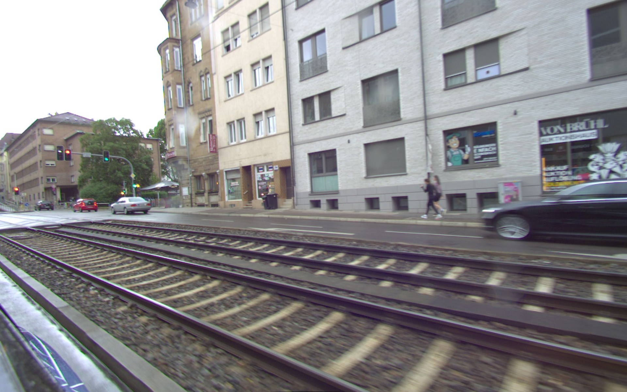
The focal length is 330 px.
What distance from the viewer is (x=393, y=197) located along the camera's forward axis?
55.2 ft

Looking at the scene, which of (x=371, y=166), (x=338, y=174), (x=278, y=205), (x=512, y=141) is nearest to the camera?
(x=512, y=141)

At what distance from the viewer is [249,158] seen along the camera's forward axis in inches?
952

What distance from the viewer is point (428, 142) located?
15095 millimetres

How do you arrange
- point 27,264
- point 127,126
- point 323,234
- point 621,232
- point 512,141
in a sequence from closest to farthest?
point 621,232 < point 27,264 < point 323,234 < point 512,141 < point 127,126

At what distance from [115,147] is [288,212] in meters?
47.5

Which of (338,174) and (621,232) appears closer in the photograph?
(621,232)

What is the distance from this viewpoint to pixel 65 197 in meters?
71.4

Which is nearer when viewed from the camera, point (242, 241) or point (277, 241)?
point (277, 241)

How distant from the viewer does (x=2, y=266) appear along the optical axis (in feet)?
23.1

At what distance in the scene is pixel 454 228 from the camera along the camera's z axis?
11.8 m

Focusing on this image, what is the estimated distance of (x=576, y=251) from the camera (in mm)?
6709

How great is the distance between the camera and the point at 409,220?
13435 millimetres

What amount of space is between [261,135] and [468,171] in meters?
14.3

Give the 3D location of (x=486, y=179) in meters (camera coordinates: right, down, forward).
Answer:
(7.52, -0.62, 13.82)

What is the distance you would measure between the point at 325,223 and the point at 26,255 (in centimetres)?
1046

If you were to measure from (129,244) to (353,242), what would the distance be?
6804mm

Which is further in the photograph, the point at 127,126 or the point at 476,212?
the point at 127,126

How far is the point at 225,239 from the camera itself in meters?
10.9

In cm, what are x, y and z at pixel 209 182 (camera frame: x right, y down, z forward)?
(-867, -101, 2838)

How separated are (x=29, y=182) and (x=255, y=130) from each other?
84.8 metres

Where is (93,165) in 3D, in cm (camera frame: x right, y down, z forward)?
(-3642, -481, 5523)

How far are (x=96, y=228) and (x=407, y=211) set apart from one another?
54.2 ft
